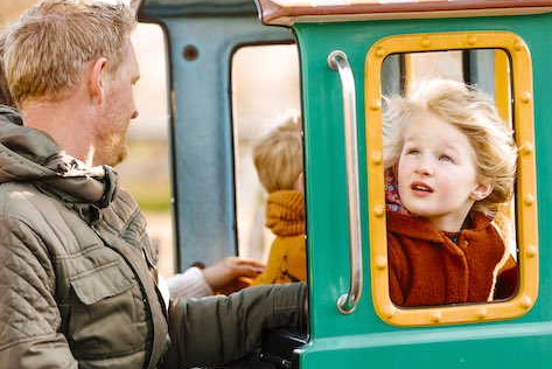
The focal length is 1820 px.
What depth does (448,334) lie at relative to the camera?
14.4 ft

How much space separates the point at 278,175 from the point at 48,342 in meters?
2.65

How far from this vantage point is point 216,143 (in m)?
6.72

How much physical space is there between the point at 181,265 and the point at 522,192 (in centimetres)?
266

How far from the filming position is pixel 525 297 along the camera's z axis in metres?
4.43

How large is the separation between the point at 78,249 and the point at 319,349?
62 centimetres

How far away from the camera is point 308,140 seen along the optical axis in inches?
168

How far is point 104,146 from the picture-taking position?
4.73 m

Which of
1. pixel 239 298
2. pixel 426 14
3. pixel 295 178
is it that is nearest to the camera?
pixel 426 14

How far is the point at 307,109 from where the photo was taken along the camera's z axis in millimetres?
4274

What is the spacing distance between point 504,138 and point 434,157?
196 mm

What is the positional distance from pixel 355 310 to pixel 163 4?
7.06 feet

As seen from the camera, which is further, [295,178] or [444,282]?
[295,178]

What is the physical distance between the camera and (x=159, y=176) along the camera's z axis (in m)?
33.7

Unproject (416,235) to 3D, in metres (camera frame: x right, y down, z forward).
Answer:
(0.34, 0.12, 4.46)

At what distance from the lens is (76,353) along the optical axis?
14.4 ft

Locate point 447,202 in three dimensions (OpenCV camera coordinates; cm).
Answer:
(43, 5, 453)

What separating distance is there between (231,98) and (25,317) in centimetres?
282

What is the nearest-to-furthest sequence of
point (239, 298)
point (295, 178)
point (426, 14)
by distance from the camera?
point (426, 14) → point (239, 298) → point (295, 178)

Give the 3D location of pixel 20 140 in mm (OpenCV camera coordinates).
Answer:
(-608, -104, 4338)

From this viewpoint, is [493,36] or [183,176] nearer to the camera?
[493,36]

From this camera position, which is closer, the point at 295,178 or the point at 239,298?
the point at 239,298

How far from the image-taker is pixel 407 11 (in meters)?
4.24
